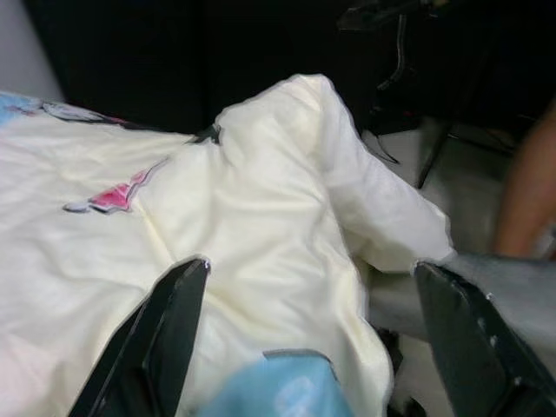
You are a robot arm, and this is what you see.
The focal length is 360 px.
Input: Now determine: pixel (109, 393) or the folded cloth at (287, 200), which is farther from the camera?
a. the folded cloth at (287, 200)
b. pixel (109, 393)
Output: a
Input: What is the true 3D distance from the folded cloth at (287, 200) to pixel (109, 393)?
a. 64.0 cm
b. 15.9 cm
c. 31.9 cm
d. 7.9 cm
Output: b
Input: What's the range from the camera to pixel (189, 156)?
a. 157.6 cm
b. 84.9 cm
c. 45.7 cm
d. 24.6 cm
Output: d
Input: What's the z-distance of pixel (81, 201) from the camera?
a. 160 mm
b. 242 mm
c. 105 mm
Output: b
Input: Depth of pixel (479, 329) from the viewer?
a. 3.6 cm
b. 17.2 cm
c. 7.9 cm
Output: c
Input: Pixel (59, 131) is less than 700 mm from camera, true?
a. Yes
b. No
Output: a
